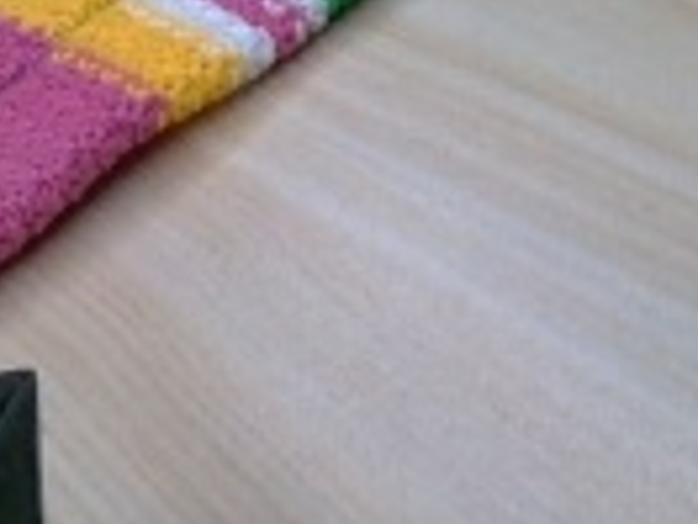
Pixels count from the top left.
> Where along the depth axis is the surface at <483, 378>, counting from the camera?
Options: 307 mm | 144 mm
144 mm
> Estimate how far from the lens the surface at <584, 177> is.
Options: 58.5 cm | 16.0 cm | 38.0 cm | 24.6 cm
16.0 cm
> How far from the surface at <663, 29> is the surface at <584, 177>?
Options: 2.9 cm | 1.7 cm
2.9 cm
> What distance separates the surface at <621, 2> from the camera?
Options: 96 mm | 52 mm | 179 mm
179 mm
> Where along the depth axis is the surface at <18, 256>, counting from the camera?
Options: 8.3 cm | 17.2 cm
17.2 cm
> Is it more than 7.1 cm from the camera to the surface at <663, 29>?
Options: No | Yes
Yes
